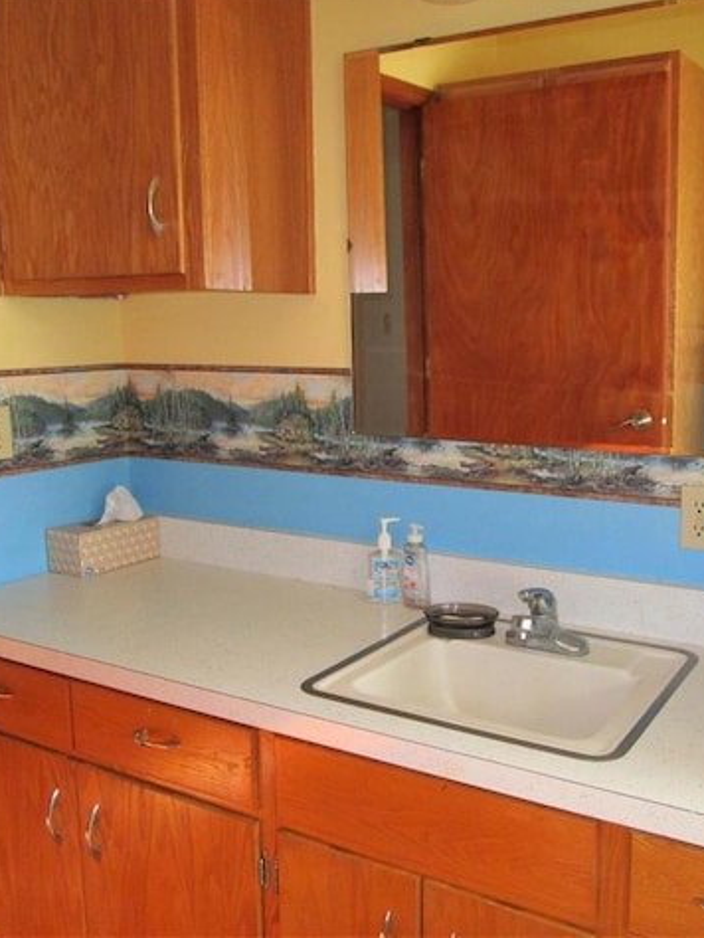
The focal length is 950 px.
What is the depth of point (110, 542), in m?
2.201
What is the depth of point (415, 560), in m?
1.932
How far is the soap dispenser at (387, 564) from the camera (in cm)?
197.2
